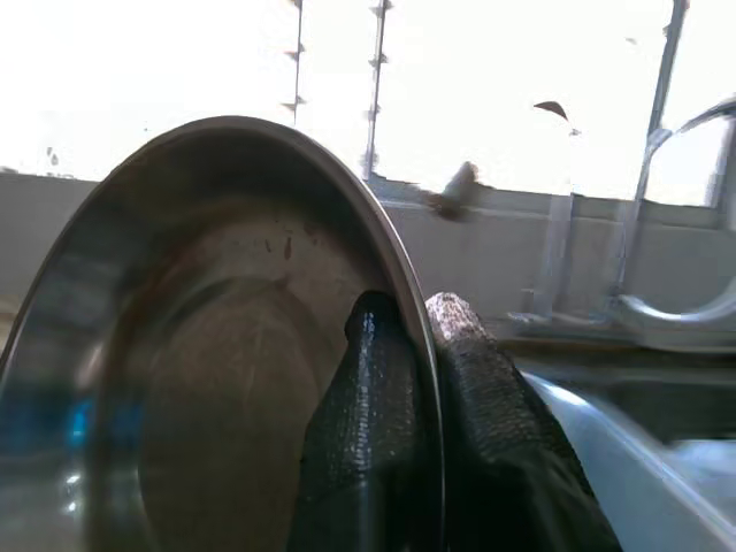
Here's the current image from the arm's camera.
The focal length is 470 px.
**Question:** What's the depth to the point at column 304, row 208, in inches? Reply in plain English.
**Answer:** The point at column 304, row 208 has a depth from the camera of 5.2 in.

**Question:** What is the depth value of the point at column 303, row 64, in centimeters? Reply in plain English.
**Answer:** The camera is separated from the point at column 303, row 64 by 66.0 cm.

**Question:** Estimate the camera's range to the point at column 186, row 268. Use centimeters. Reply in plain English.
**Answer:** The point at column 186, row 268 has a depth from the camera of 17.2 cm.

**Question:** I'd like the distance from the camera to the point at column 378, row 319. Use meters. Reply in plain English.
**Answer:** The camera sees the point at column 378, row 319 at a depth of 0.080 m.

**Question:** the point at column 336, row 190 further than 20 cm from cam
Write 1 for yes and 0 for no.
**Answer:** 0

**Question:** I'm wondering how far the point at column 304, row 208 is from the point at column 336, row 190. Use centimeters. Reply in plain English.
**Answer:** distance from the point at column 336, row 190 to the point at column 304, row 208 is roughly 3.4 cm

